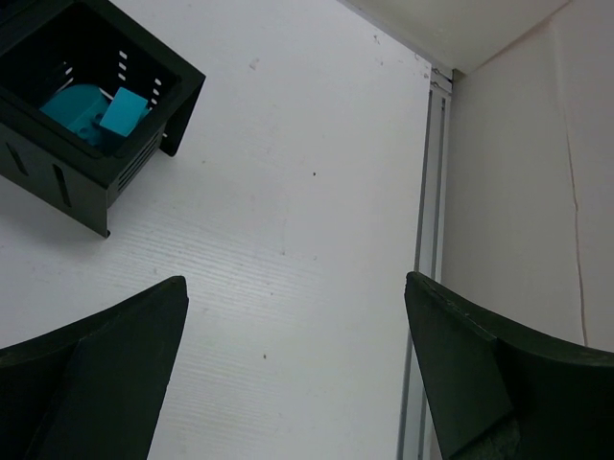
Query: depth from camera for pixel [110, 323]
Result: 9.5 centimeters.
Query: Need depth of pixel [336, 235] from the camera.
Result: 43.9 centimeters.
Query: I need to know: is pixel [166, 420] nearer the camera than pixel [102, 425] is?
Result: No.
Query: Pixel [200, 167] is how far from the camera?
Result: 38.2 centimeters.
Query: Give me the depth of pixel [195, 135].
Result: 38.7 centimeters.
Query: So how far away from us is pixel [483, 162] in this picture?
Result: 55.7 centimeters.
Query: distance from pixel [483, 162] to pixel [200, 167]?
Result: 40.8 centimeters.
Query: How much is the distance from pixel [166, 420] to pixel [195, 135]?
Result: 26.7 centimeters.
